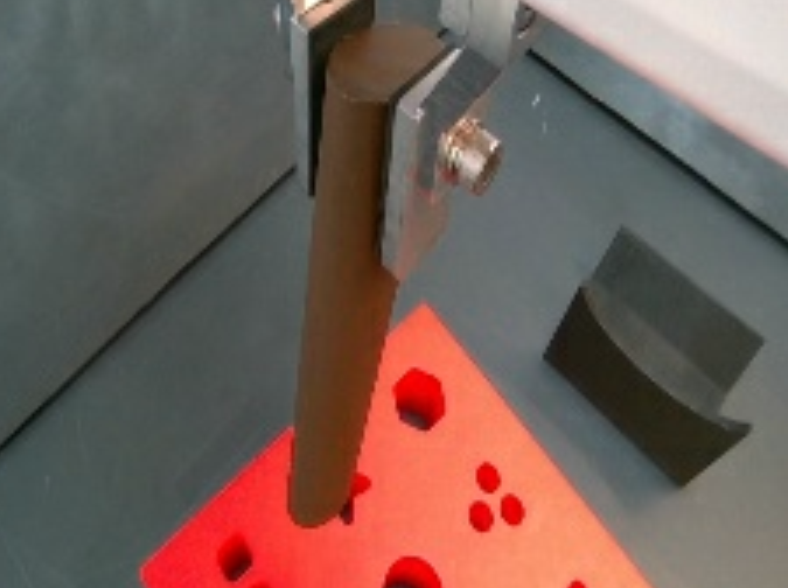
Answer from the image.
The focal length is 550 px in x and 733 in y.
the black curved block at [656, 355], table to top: 6 centimeters.
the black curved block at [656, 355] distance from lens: 43 centimeters.
